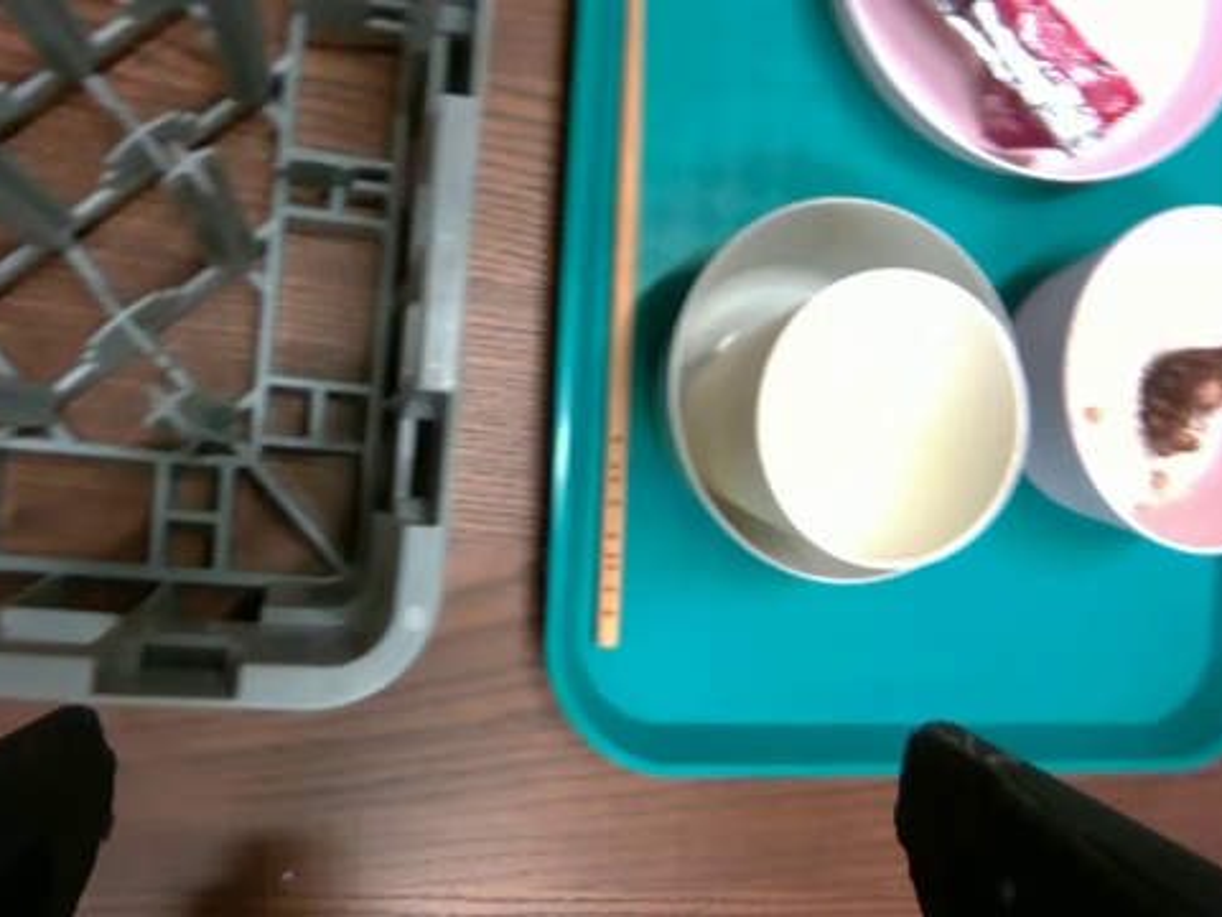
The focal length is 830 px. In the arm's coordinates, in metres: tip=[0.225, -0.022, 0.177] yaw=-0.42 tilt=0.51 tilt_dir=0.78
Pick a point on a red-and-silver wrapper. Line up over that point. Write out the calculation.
Red-and-silver wrapper: at (1057, 92)
Spot straight below the gripper: (424, 625)
Gap right in the picture: about 0.222 m
Gap up in the picture: about 0.166 m
Picture right, in the arm's axes = (cos(yaw), sin(yaw)) = (cos(-0.42), sin(-0.42)) = (0.913, -0.408)
Picture up, in the arm's axes = (-sin(yaw), cos(yaw)) = (0.408, 0.913)
Move = gap right * picture right + gap up * picture up = 0.222 * (0.913, -0.408) + 0.166 * (0.408, 0.913) = (0.270, 0.061) m
Target = tip + move = (0.225, -0.022) + (0.270, 0.061) = (0.495, 0.039) m
Length of the move = sqrt(0.270^2 + 0.061^2) = 0.277 m
Already lined up (within 0.02 m)? 0.277 >= 0.02, so no
